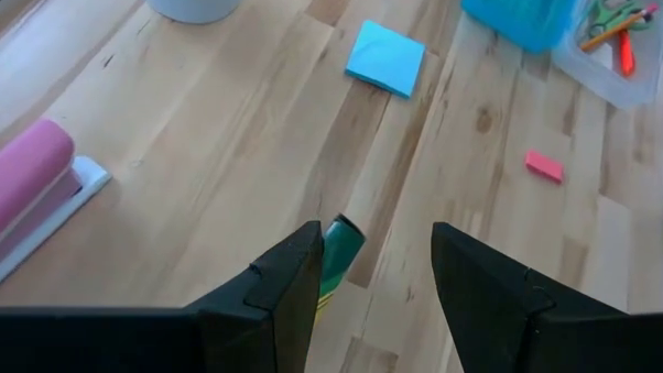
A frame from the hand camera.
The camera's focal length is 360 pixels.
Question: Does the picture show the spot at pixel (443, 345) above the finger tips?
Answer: no

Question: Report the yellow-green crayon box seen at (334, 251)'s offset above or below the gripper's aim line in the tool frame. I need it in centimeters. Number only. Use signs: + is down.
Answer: 7.4

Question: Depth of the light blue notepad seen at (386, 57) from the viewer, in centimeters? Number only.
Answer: 39.7

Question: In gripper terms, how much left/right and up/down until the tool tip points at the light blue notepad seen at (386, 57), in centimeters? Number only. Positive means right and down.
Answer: (2.8, -4.7)

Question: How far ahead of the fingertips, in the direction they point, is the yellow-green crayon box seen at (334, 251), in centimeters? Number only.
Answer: 11.5

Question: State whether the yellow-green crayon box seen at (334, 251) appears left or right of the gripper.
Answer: left

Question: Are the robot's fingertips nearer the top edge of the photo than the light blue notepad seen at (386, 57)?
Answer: no

